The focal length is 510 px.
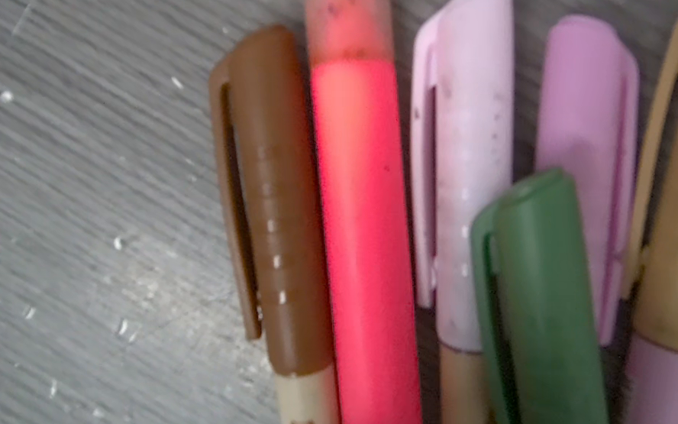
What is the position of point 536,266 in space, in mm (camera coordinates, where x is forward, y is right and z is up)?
(73, 29, -7)

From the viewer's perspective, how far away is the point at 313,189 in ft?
0.307

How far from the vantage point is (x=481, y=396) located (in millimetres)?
91

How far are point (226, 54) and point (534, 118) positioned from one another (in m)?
0.060

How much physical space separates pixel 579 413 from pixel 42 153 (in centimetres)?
11.1

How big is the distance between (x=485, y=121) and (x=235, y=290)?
0.059m

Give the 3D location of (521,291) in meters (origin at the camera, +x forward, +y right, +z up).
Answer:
(0.075, 0.027, -0.011)

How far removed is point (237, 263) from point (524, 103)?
0.062 m

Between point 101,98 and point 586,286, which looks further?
point 101,98

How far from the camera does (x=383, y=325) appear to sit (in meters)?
0.090

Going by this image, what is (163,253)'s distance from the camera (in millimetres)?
110

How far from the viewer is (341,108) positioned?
85mm

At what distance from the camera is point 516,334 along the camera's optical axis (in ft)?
0.255

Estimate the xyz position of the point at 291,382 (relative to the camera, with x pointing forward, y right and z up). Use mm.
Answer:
(97, -9, -30)

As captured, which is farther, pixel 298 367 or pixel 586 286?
pixel 298 367

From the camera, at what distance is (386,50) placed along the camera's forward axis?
0.086 meters

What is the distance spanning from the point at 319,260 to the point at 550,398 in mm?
44

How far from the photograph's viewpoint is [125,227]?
0.361 feet

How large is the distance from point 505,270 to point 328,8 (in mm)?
49

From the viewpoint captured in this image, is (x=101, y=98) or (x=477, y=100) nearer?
(x=477, y=100)

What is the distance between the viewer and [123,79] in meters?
0.106
